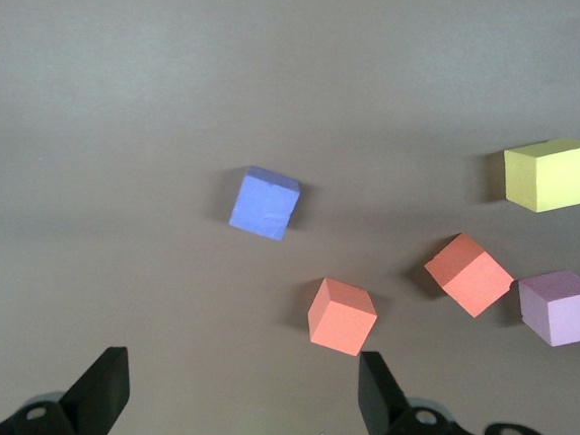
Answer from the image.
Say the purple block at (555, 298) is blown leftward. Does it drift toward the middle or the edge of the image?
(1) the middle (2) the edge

1

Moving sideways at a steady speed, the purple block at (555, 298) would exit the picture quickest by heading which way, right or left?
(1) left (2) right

2

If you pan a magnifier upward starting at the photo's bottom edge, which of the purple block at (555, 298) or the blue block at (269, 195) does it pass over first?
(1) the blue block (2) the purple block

2

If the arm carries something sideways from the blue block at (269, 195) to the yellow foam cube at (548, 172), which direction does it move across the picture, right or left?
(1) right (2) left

1

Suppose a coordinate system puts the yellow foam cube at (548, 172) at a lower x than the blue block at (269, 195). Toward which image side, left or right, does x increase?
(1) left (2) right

1

